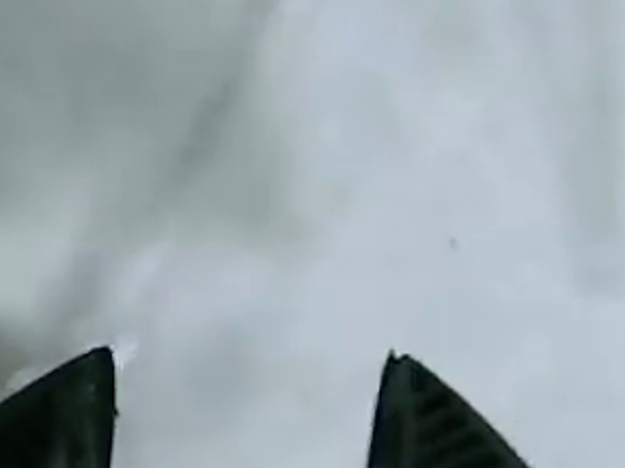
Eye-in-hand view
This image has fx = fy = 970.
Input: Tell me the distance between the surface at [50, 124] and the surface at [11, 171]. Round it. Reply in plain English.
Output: Estimated: 1 centimeter.
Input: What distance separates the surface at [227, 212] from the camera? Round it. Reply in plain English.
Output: The surface at [227, 212] sits about 14 centimeters away.
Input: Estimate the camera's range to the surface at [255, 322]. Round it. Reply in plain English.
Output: The depth is 15 centimeters.
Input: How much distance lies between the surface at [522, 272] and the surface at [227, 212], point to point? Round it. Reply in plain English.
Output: About 4 centimeters apart.
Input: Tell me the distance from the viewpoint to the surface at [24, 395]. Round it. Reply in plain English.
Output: Estimated at 12 centimeters.
